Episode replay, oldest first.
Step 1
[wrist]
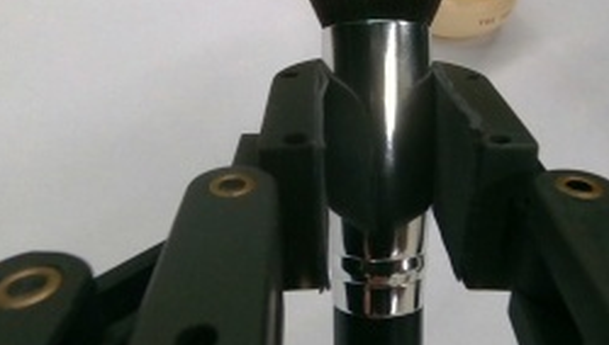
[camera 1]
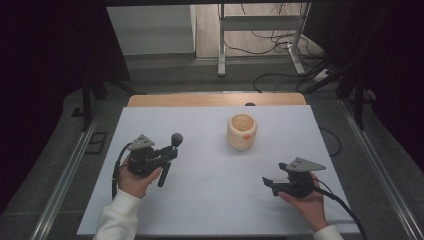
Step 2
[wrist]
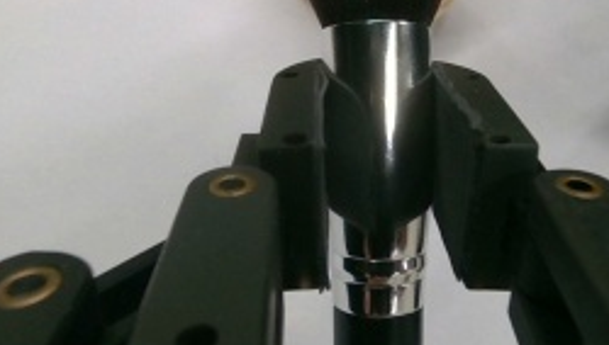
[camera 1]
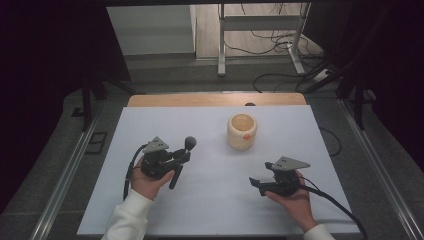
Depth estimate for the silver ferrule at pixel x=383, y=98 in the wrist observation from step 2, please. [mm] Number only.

100

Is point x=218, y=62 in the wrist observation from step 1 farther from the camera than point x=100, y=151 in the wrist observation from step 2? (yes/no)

Yes

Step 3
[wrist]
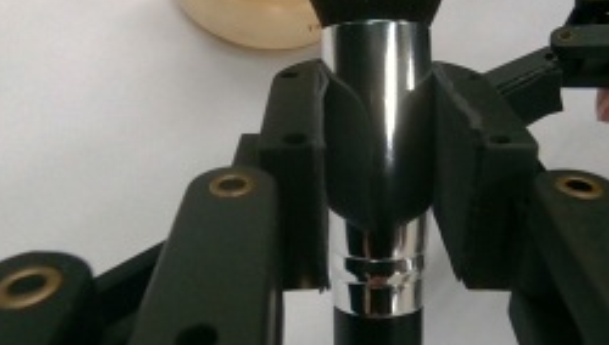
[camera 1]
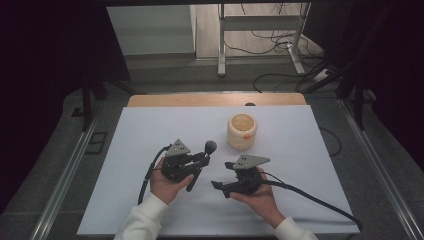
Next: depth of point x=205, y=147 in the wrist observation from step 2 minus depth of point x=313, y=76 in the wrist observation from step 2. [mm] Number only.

142

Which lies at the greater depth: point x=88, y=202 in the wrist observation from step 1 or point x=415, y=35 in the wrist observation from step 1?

point x=88, y=202 in the wrist observation from step 1

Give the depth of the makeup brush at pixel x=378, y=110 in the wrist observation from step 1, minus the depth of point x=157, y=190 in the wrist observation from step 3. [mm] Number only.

-131

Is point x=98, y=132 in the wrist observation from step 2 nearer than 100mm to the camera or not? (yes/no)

No

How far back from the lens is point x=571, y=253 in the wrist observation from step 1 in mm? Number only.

63

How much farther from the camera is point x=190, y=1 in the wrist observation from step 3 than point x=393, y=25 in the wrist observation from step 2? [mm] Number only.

174

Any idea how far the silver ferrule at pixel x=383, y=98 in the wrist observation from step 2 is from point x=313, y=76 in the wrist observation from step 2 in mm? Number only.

16

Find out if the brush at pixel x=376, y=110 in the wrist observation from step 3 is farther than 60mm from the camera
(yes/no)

Yes

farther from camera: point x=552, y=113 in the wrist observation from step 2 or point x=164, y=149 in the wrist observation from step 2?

point x=552, y=113 in the wrist observation from step 2

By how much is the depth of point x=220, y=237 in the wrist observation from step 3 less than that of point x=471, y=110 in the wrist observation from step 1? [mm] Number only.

23

